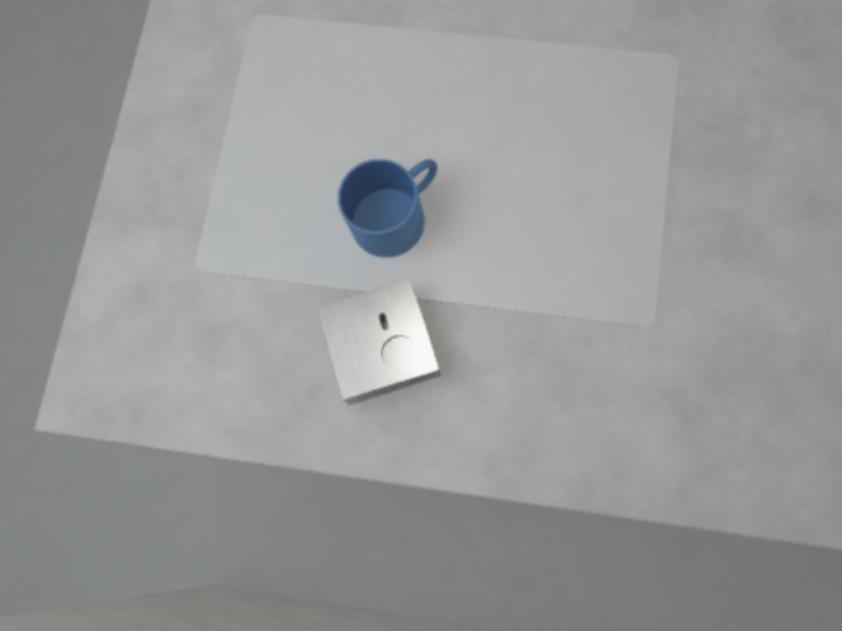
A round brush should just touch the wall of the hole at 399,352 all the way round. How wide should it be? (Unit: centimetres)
4
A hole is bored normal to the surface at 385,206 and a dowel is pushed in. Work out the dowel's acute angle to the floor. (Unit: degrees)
90
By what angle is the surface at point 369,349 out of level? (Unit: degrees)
0
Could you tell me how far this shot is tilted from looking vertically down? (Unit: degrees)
15
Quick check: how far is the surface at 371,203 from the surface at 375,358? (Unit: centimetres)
20
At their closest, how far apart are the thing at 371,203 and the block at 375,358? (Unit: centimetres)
4
